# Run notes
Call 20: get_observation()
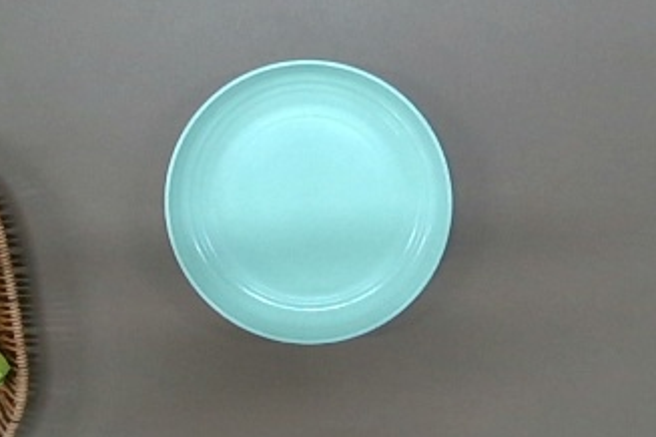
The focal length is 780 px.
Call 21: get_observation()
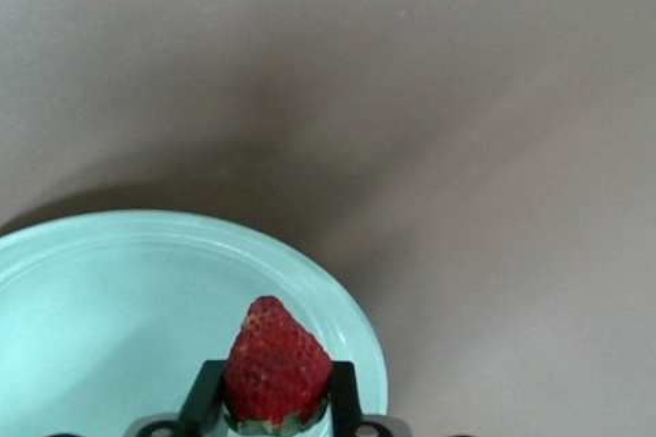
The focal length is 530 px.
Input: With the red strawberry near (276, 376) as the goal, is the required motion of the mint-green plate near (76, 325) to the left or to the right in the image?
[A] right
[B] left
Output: [A]
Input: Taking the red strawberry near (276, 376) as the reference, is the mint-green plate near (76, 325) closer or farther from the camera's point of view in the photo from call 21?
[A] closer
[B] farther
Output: [B]
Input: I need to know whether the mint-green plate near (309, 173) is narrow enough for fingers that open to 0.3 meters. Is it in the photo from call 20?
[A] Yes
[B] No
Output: [A]
